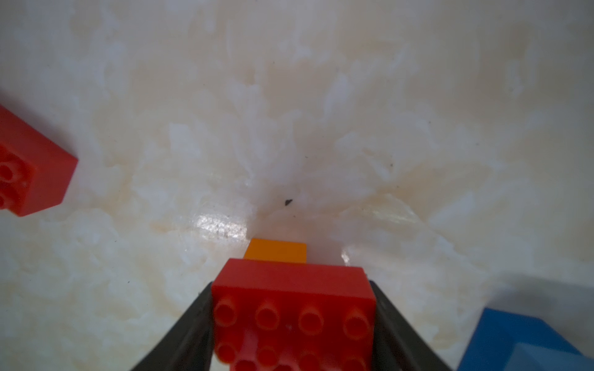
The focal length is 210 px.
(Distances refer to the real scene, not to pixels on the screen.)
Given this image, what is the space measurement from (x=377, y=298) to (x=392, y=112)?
0.253ft

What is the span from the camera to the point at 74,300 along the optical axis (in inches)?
5.48

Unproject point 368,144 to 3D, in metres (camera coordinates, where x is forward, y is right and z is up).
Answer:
(0.104, 0.039, 0.016)

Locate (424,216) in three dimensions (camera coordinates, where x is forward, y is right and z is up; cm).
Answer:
(11.0, 7.1, -1.8)

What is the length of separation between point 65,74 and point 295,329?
158mm

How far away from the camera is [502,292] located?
11.6cm

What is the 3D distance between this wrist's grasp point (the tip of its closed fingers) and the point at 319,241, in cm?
3.2

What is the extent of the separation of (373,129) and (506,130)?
6.1 centimetres

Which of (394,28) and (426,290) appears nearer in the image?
(394,28)

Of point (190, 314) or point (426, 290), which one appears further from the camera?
point (426, 290)

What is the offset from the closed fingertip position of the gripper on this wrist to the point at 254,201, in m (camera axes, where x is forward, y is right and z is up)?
(0.019, -0.020, 0.039)

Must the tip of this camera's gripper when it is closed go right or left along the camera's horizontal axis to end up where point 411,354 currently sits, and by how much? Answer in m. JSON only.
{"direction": "right", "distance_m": 0.033}

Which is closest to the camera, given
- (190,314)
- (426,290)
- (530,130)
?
(190,314)

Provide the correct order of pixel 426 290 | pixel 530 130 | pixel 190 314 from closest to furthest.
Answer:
pixel 190 314, pixel 530 130, pixel 426 290

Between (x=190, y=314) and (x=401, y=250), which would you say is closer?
(x=190, y=314)

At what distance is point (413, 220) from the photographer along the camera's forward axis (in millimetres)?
111

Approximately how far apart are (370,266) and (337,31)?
0.114m

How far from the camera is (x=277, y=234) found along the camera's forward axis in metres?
0.118

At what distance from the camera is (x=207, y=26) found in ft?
0.320

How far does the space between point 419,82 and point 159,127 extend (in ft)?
0.428

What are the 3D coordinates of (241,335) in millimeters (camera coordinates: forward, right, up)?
(75, -18, -53)

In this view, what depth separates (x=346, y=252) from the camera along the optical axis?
0.117m

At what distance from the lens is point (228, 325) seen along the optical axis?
0.073 metres

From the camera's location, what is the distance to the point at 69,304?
140mm

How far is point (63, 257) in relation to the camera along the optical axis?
132mm

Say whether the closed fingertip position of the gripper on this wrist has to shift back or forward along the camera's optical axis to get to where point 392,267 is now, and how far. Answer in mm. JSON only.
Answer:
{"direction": "forward", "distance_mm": 22}

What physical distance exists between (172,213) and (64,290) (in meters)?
0.098
